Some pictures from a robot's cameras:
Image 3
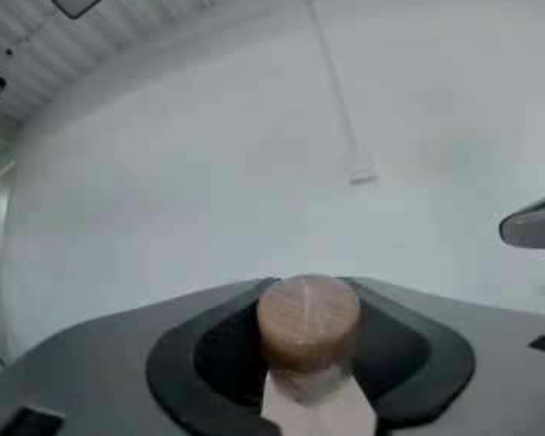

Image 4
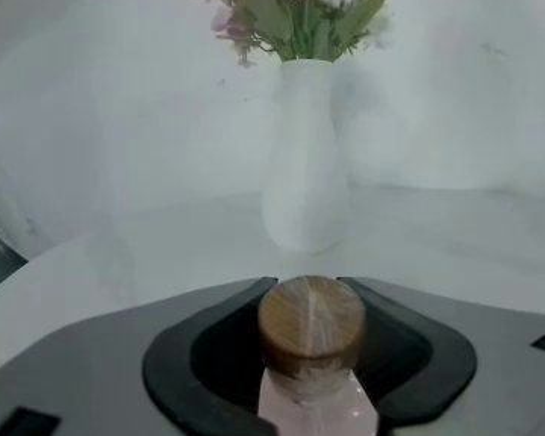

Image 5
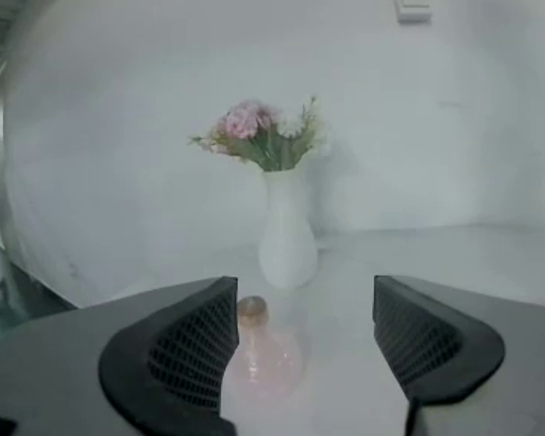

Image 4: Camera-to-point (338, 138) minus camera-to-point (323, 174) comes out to 0.22 m.
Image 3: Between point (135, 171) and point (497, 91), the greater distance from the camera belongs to point (135, 171).
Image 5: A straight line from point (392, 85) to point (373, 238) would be 0.39 m long.
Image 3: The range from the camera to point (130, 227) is 0.98 m.
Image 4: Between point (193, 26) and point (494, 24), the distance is 0.68 m.
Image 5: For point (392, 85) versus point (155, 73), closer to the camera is point (392, 85).
